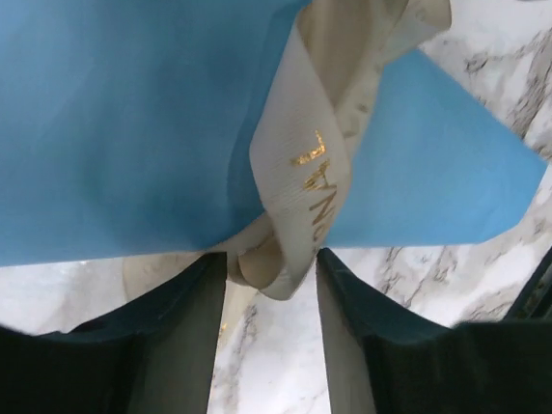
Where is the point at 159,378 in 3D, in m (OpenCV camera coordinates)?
(-0.021, 0.031, 0.069)

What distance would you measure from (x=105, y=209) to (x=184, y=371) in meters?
0.04

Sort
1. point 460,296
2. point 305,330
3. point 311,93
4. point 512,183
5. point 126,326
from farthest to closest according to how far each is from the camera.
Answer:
1. point 460,296
2. point 305,330
3. point 512,183
4. point 311,93
5. point 126,326

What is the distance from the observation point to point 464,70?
0.608 ft

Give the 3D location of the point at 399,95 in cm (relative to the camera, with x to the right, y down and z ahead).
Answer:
(4.3, -3.9, 13.0)

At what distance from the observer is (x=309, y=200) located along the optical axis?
0.358ft

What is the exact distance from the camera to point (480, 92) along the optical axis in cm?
19.1

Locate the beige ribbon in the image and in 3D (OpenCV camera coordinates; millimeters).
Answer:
(298, 184), at (6, -6, 106)

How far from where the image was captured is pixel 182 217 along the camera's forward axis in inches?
4.37

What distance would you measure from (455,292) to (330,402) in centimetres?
17.1

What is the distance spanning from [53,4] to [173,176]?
4.5 cm

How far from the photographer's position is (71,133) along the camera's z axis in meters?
0.09

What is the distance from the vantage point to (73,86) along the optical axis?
82 millimetres

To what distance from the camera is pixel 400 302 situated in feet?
0.74

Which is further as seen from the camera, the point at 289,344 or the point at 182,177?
the point at 289,344

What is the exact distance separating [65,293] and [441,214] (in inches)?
6.86

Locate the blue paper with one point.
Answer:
(120,97)

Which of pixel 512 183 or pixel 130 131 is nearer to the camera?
pixel 130 131

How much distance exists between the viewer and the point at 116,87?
8.6 centimetres
